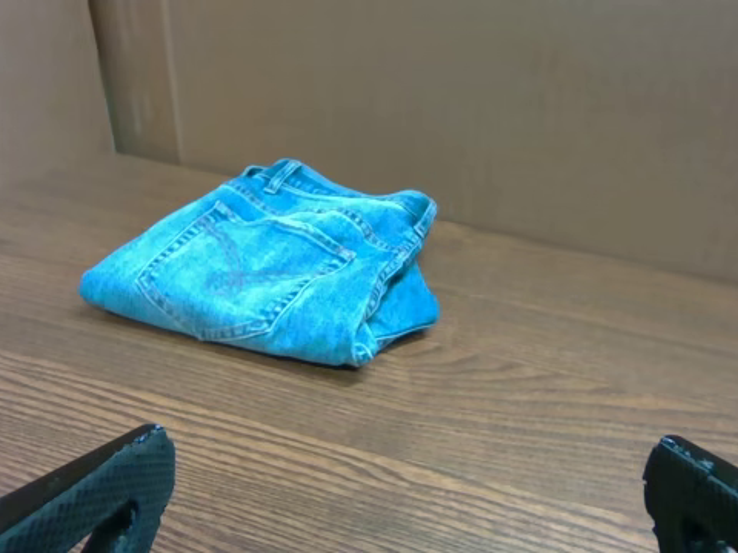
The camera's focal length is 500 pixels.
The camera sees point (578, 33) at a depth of 47 cm.
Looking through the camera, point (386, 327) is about 38 cm away.
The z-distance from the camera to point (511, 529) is 26 cm.
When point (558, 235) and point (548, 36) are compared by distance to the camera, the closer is point (548, 36).
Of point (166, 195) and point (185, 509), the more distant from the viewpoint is point (166, 195).
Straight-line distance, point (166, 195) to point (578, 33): 48 cm.
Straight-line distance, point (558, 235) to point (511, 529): 41 cm.
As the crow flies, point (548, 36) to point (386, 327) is 34 cm.
